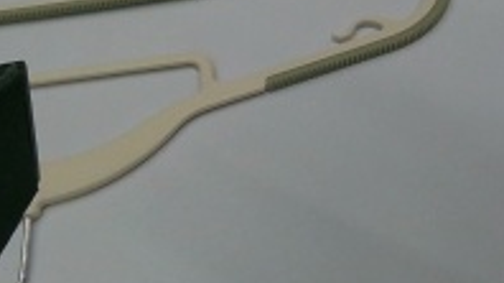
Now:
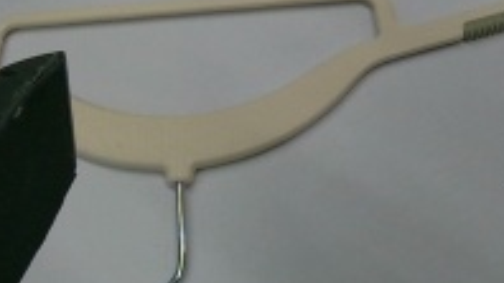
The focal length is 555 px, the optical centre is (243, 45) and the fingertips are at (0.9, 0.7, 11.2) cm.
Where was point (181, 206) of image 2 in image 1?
[28, 236]
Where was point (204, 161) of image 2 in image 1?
[50, 198]
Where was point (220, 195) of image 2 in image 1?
[60, 225]
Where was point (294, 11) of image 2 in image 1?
[137, 76]
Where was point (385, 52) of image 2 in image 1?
[201, 104]
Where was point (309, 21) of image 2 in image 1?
[148, 83]
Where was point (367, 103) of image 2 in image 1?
[188, 146]
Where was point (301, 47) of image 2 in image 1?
[139, 104]
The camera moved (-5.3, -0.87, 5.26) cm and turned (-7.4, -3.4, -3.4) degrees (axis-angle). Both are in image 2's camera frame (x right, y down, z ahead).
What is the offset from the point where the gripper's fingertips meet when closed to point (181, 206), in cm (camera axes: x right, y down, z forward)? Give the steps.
Same point in image 1: (28, 236)
Lens distortion: small
Corrected for the turn = (28, 236) rotated by (7.4, 3.4, 3.4) degrees = (63, 145)
Disparity in x = 63 - 181 = -118 px
Pixels from centre = 63 - 243 = -180 px
Depth = (focal length * move right - pixels from centre * move ahead) / disparity = (555 * (-5.3) - (-180) * 5.26) / (-118) = (-2941.5 - (-946.8)) / (-118) = -1994.7 / (-118) = 16.9 cm
Right of the camera = (x - centre x) * depth / focal length = (181 - 243) * 16.9 / 555 = -1.9 cm
Down from the camera = (y - centre y) * depth / focal length = (206 - 45) * 16.9 / 555 = 4.9 cm
Offset = (right, down, depth) - fingertips = (-1.9, 4.9, 16.9) - (0.9, 0.7, 11.2) = (-2.8, 4.2, 5.7) cm
If I closed now, would that point be between the fingertips? no
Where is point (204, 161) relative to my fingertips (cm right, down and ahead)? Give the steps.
Same point in image 1: (50, 198)
Lens distortion: small
Corrected for the turn = (50, 198) rotated by (7.4, 3.4, 3.4) degrees = (84, 111)
Disparity in x = 84 - 204 = -120 px
Pixels from centre = 84 - 243 = -159 px
Depth = (focal length * move right - pixels from centre * move ahead) / disparity = (555 * (-5.3) - (-159) * 5.26) / (-120) = (-2941.5 - (-836.34)) / (-120) = -2105.16 / (-120) = 17.5 cm
Right of the camera = (x - centre x) * depth / focal length = (204 - 243) * 17.5 / 555 = -1.2 cm
Down from the camera = (y - centre y) * depth / focal length = (161 - 45) * 17.5 / 555 = 3.7 cm
Offset = (right, down, depth) - fingertips = (-1.2, 3.7, 17.5) - (0.9, 0.7, 11.2) = (-2.1, 3.0, 6.3) cm
If I closed now, would that point be between the fingertips? no
